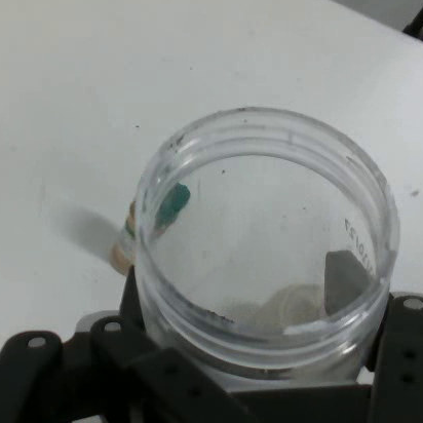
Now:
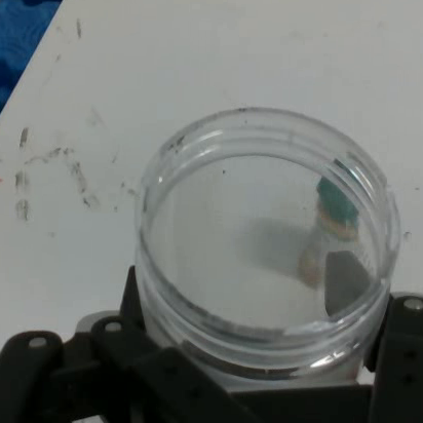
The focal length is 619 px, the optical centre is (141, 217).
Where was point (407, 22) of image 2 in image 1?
[259, 78]
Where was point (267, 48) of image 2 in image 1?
[139, 63]
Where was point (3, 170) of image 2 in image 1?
out of view
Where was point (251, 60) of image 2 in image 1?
[122, 69]
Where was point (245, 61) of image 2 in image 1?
[117, 68]
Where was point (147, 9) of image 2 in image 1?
out of view
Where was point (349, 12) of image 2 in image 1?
[216, 55]
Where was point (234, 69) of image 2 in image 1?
[105, 72]
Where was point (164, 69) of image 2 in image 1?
[43, 52]
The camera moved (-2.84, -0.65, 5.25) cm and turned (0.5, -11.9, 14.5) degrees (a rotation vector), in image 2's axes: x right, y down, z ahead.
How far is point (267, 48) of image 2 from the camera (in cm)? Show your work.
In image 1: (139, 63)
Lens distortion: small
Without the rotation = (139, 63) rotated by (-0.5, 11.9, -14.5) degrees = (229, 56)
Shift in x = 229 − 267 = -38 px
Pixels from centre = 229 − 141 = 88 px
Depth = (focal length × move right − pixels from centre × move ahead) ÷ shift = (619 × (-2.84) − 88 × 5.25) ÷ (-38) = (-1757.96 − 462) ÷ (-38) = -2219.96 ÷ (-38) = 58.4 cm
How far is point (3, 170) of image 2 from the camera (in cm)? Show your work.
In image 1: out of view, so can't triangulate
Estimated depth ≈ 52.6 cm
